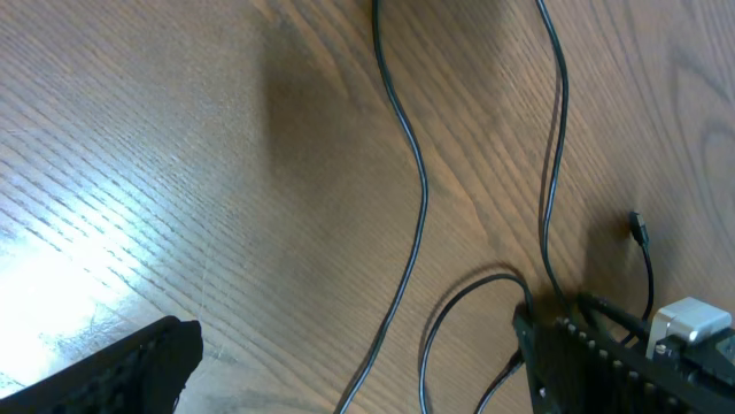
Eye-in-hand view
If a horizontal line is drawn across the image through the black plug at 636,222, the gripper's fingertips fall below it.
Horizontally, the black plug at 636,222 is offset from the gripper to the right.
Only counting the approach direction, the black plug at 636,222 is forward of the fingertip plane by 24.8 centimeters.
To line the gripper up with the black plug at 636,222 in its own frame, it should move 26.0 centimeters right and 9.9 centimeters down.
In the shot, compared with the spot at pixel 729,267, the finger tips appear lower.
